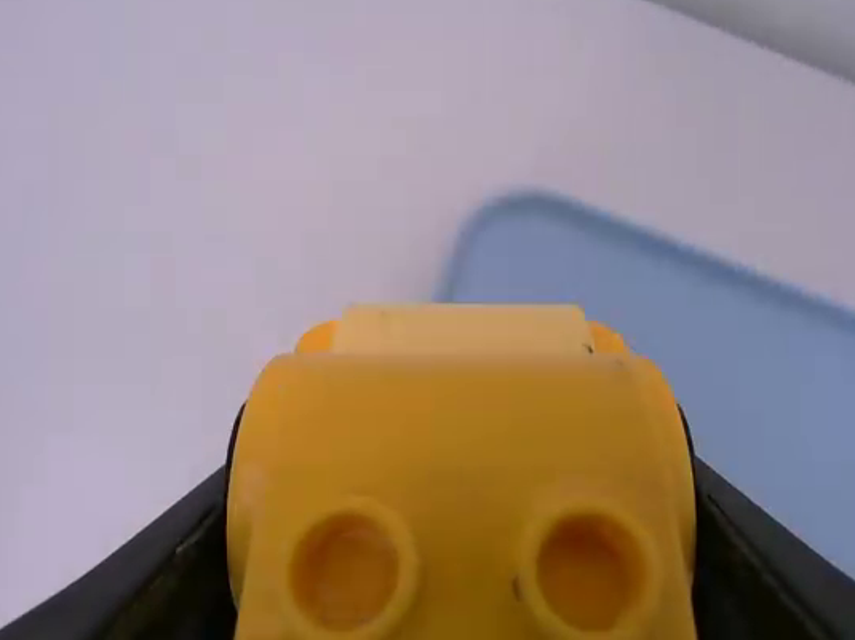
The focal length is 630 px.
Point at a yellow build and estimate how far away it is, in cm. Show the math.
Pixel: (454, 471)
Endpoints: (232, 472), (689, 472)
Size in pixels = 689 - 232 = 457 px
Physical size ~ 5.3 cm
Depth = focal length * physical size / size in pixels = 630 * 5.3 / 457 = 7.3 cm
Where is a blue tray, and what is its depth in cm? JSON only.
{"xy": [831, 415], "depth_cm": 24.9}
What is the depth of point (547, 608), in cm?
6.1
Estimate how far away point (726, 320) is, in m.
0.26
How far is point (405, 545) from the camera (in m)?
0.06
